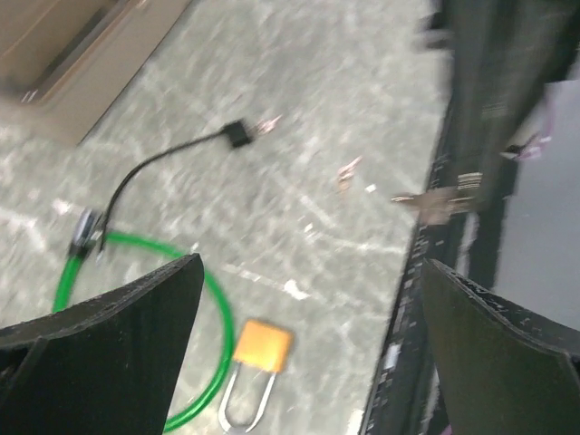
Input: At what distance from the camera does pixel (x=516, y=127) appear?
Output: Approx. 14.5 cm
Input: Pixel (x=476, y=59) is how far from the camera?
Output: Approx. 14.4 cm
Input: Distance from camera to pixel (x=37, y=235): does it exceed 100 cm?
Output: No
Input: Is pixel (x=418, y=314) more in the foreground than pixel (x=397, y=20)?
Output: Yes
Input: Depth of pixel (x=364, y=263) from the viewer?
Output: Approx. 49.9 cm
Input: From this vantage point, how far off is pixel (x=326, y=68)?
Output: Approx. 60.5 cm
